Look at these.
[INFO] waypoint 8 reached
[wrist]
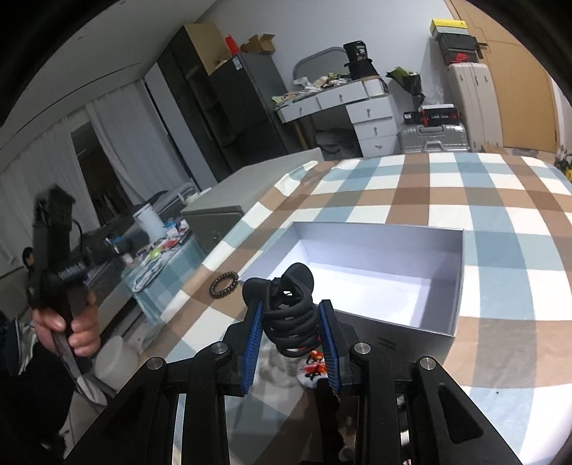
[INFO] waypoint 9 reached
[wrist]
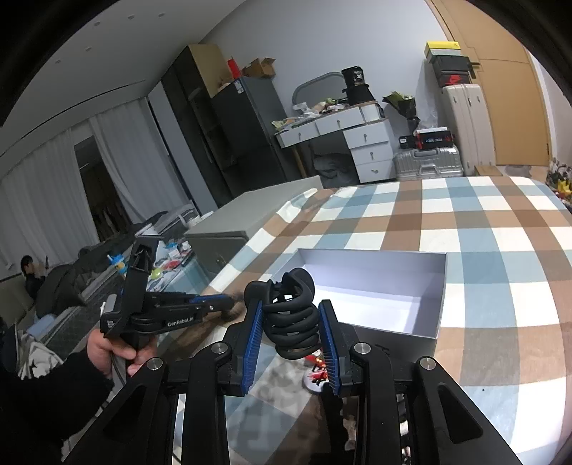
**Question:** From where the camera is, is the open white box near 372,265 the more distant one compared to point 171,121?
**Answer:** no

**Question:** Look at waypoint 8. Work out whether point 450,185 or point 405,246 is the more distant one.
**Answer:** point 450,185

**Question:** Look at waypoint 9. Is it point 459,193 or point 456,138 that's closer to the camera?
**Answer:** point 459,193

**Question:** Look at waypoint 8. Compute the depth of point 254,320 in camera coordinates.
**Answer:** 9.4cm

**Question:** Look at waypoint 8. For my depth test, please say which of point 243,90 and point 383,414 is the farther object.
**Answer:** point 243,90

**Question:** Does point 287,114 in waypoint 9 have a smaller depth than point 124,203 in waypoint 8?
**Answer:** yes

